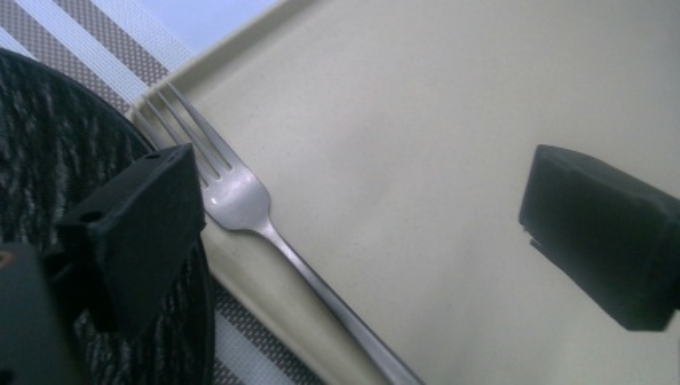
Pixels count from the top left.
more distant: the spot at pixel 361,90 or the spot at pixel 69,198 - The spot at pixel 361,90
farther object (the spot at pixel 157,352 | the spot at pixel 417,212) - The spot at pixel 417,212
depth to the spot at pixel 661,90 - 0.215 m
viewer distance to the spot at pixel 159,337 - 0.106 m
depth of the spot at pixel 574,344 - 0.150 m
measured distance the spot at pixel 574,344 to the spot at pixel 157,352 - 0.165 m
